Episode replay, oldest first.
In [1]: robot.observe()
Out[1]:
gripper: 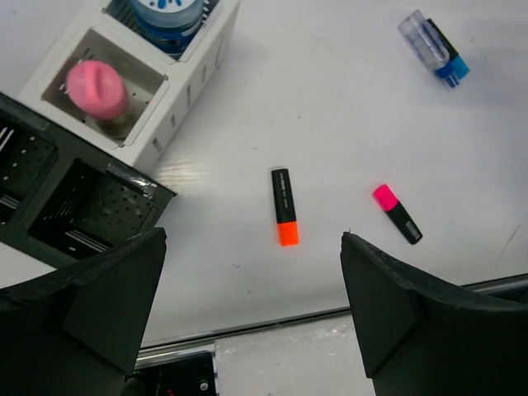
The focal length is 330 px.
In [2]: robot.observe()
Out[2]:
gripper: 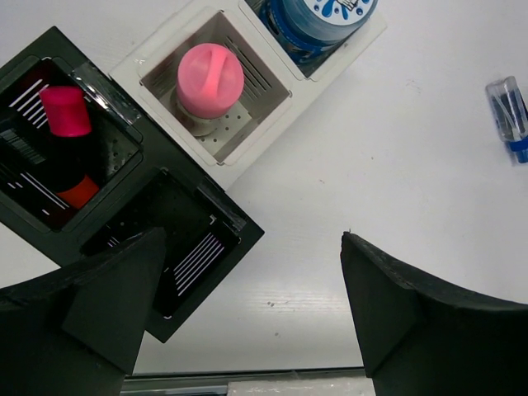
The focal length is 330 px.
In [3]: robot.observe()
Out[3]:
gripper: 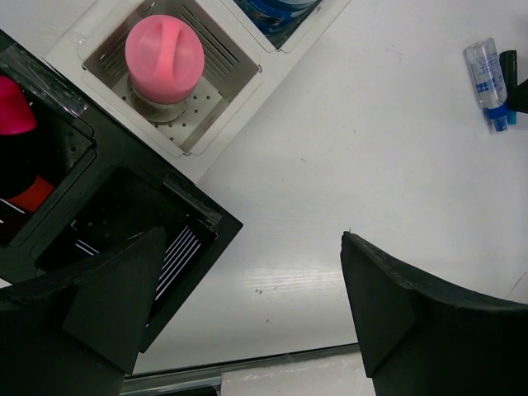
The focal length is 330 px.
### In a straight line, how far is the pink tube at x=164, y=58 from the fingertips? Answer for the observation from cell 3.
10.1 cm

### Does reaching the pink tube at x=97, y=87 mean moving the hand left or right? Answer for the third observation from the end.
left

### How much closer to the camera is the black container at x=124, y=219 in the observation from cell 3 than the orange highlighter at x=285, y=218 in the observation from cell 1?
14.3 cm

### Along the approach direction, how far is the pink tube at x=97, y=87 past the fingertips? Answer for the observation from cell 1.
14.9 cm

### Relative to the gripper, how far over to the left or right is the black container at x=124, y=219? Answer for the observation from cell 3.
12.2 cm to the left

